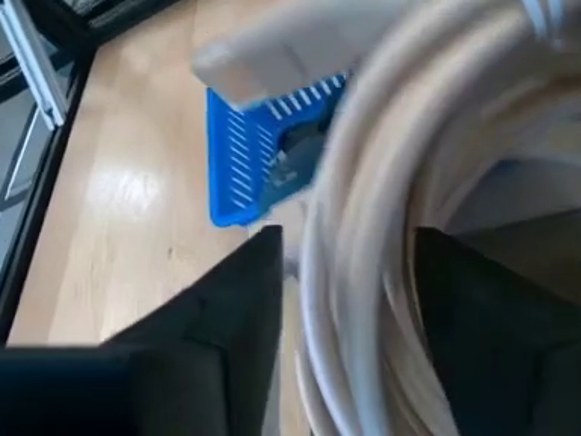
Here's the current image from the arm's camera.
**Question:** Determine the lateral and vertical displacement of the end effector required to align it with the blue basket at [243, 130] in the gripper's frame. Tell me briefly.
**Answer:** You'd move 46 mm to the left and 23 mm down.

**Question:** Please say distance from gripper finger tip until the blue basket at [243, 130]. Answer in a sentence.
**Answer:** Measured from the fingertips, the blue basket at [243, 130] is 172 mm away.

